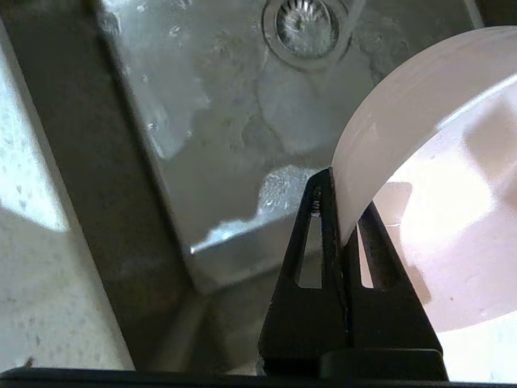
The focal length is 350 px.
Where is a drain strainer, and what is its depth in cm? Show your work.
Pixel: (300, 20)
Edge pixels: (264, 35), (339, 35)
Size in pixels = 339 - 264 = 75 px
Physical size ~ 9.8 cm
Depth = focal length * physical size / size in pixels = 350 * 9.8 / 75 = 45.7 cm
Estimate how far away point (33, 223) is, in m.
0.18
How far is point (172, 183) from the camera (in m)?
0.41
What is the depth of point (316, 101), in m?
0.45
